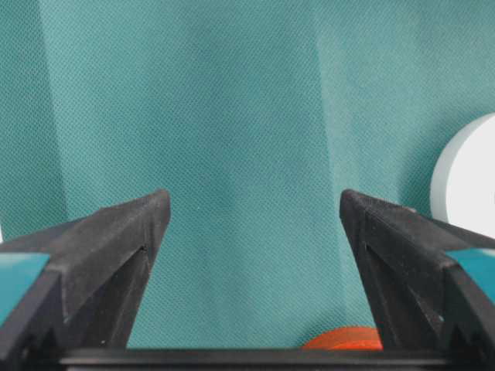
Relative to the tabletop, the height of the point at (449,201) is 1.9 centimeters.
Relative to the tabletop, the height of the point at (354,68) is 0.0 centimeters.
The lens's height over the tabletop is 21.5 centimeters.
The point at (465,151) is 2.0 centimeters above the tabletop.
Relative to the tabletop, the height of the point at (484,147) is 2.0 centimeters.
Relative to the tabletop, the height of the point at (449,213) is 1.8 centimeters.
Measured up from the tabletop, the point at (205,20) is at 0.0 centimeters.
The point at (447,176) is 1.7 centimeters above the tabletop.
